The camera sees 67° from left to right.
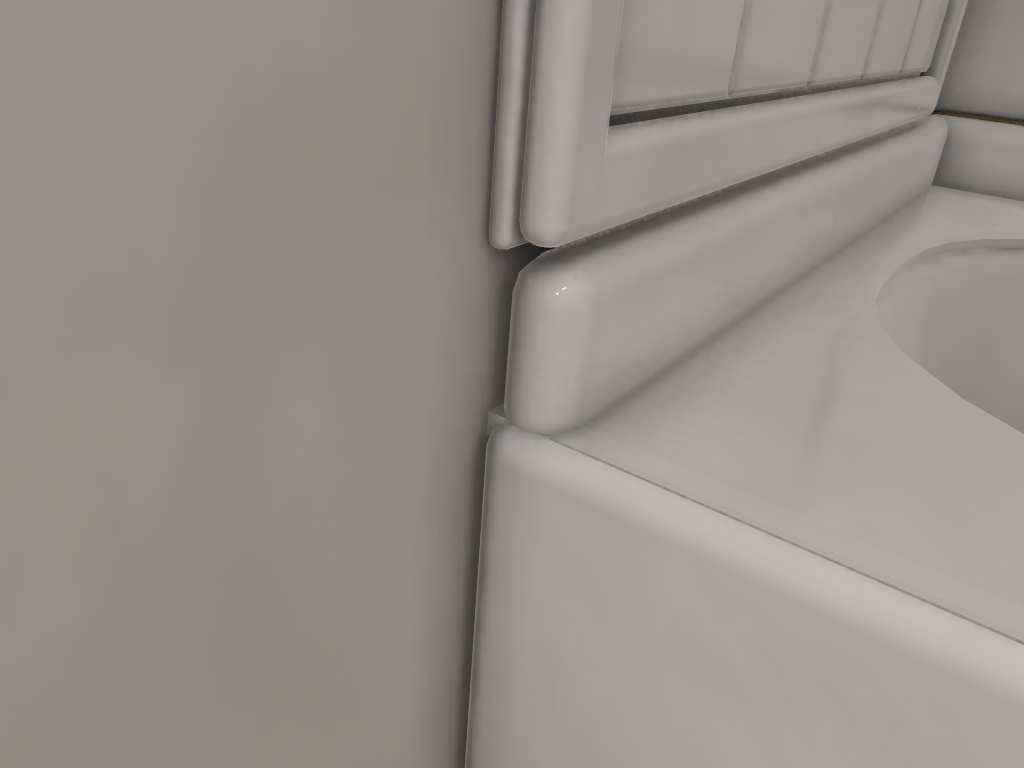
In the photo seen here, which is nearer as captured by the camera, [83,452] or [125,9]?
[125,9]

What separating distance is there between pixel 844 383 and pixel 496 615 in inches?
9.54

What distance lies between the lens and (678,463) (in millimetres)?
362

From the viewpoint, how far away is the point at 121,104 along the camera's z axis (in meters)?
0.20

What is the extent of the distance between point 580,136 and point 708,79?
150mm

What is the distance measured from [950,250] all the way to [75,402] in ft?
2.70

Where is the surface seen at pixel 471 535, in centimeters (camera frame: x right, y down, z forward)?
(-2.2, 8.3, 42.1)

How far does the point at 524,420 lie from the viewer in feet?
1.24

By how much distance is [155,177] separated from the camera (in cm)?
21.2

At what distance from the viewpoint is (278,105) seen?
0.776ft

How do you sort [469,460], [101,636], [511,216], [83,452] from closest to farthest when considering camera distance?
[83,452]
[101,636]
[511,216]
[469,460]

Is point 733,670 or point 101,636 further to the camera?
point 733,670

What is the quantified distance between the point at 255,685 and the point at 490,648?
0.15 metres

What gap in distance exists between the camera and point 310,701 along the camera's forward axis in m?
0.35

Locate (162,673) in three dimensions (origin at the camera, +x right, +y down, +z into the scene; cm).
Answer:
(-12.3, 10.2, 27.3)

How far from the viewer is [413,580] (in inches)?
15.28

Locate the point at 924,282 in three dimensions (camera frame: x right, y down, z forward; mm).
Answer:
(400, -98, 750)

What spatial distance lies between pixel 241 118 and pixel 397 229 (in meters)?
0.08

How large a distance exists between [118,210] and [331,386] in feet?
0.35

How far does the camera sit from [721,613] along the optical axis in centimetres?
33.3

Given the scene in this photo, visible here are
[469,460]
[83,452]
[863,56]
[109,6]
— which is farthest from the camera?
[863,56]

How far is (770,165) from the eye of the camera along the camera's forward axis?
0.52m
